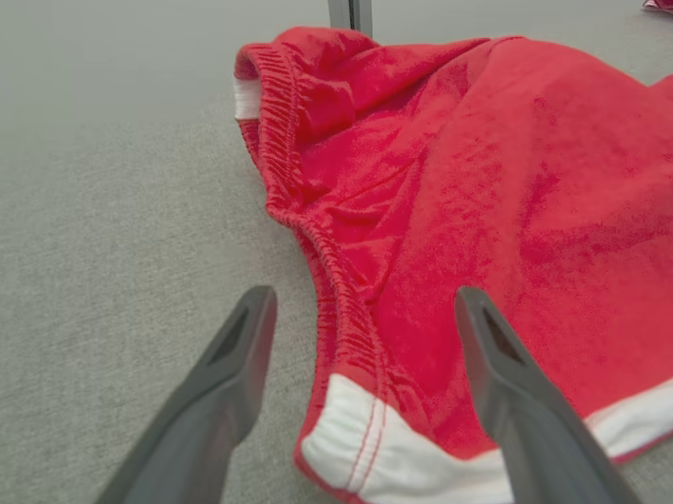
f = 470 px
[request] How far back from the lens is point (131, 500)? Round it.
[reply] approximately 0.06 metres
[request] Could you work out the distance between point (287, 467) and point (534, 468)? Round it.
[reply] approximately 0.10 metres
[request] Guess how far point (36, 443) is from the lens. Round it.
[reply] approximately 0.16 metres
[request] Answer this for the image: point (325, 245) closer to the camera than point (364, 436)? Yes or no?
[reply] no
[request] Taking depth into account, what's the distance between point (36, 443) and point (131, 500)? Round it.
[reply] approximately 0.13 metres
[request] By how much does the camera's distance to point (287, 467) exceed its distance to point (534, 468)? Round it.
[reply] approximately 0.08 metres
